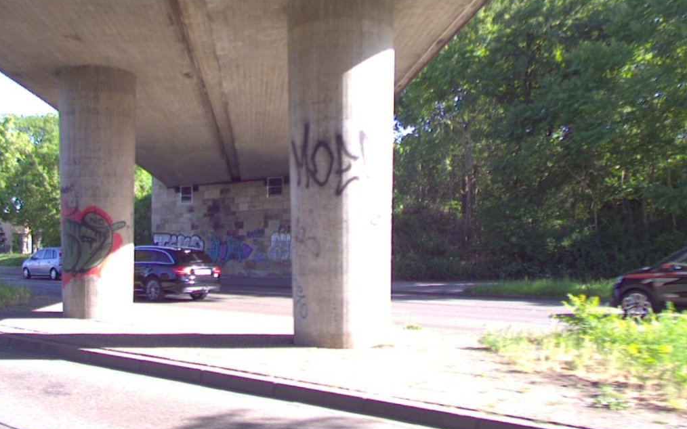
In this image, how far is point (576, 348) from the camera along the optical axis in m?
7.58

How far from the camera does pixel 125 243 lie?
11610 mm

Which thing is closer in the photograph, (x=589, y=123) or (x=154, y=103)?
(x=154, y=103)

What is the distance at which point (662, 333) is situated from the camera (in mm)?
8225

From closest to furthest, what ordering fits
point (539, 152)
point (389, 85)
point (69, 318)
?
point (389, 85) → point (69, 318) → point (539, 152)

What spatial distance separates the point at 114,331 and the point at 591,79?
1949 centimetres

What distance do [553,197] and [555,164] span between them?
8.12ft

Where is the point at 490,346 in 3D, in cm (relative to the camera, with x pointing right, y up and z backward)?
(175, -156, -839)

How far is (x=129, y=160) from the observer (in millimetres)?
11728

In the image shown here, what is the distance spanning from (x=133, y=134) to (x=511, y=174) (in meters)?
17.4

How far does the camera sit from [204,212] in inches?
1303

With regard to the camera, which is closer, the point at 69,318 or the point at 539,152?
the point at 69,318

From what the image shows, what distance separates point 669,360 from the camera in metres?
7.21

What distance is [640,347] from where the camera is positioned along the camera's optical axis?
7.32m

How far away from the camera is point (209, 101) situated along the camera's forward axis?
15496 mm

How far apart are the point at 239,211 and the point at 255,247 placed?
1951 mm

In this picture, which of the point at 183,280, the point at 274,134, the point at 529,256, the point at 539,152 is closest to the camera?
the point at 183,280

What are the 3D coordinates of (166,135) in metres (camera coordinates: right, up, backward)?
(-5.02, 2.17, -18.74)

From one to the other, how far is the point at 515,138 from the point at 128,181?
59.1 ft

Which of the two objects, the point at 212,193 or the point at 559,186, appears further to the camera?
the point at 212,193

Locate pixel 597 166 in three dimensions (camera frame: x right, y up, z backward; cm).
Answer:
(935, 173, -2651)

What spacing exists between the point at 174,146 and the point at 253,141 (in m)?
2.53

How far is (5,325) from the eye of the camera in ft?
34.5
